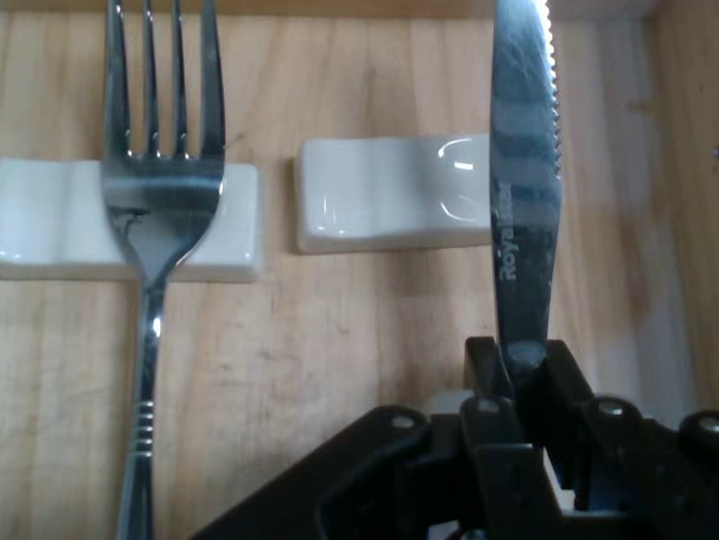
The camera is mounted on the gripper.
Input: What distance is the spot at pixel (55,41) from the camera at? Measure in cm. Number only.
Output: 26
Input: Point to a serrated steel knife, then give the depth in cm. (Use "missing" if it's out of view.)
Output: (526,192), 17 cm
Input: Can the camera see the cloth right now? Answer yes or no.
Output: no
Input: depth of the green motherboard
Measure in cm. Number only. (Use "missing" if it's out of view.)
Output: missing
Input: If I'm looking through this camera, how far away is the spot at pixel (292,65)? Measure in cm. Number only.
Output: 26
